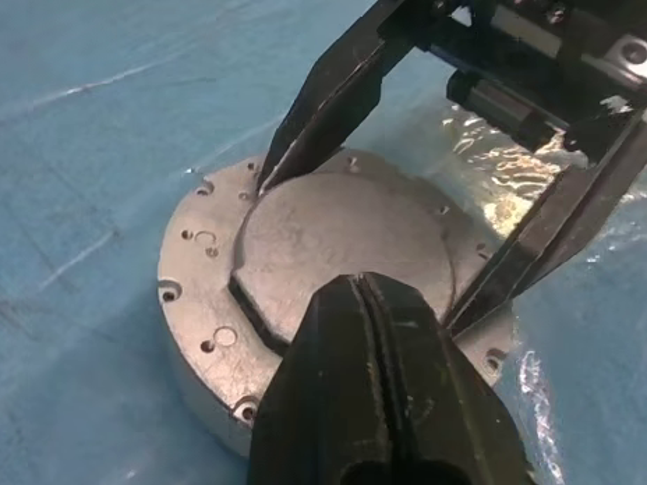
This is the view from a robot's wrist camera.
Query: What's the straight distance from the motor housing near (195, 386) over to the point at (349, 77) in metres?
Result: 0.092
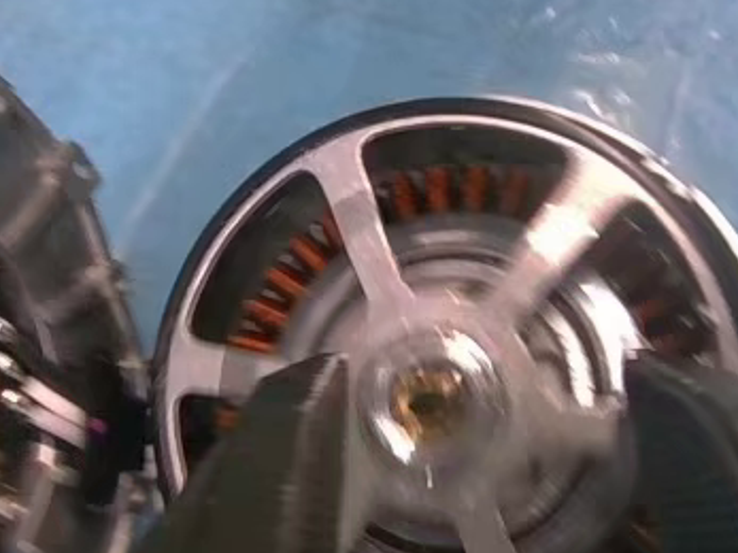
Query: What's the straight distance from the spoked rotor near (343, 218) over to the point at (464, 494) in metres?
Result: 0.045
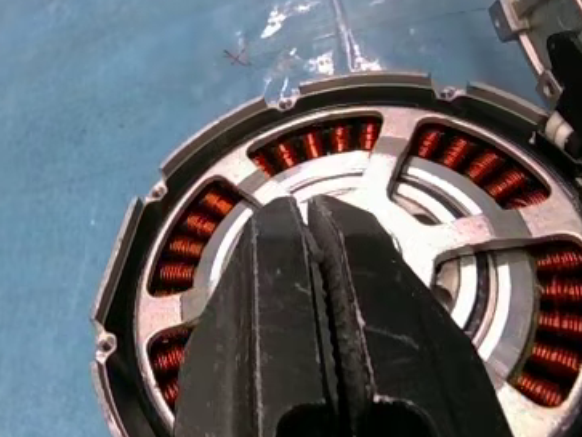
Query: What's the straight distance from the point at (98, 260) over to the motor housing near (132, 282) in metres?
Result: 0.043
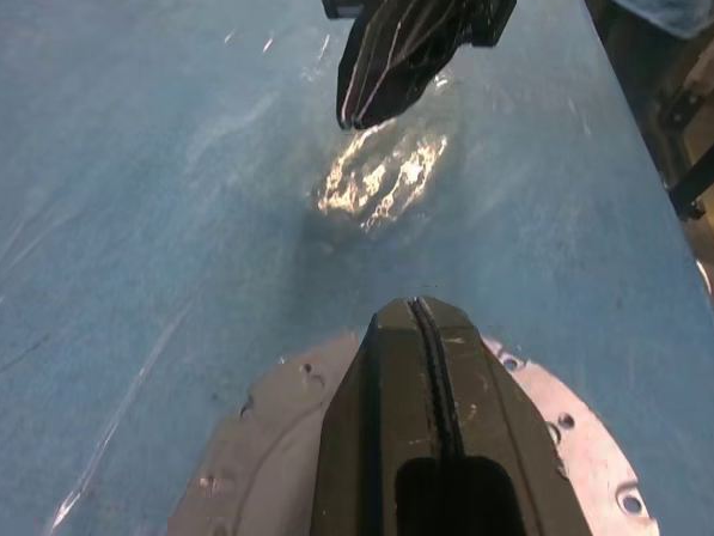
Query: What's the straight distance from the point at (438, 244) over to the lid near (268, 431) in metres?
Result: 0.140
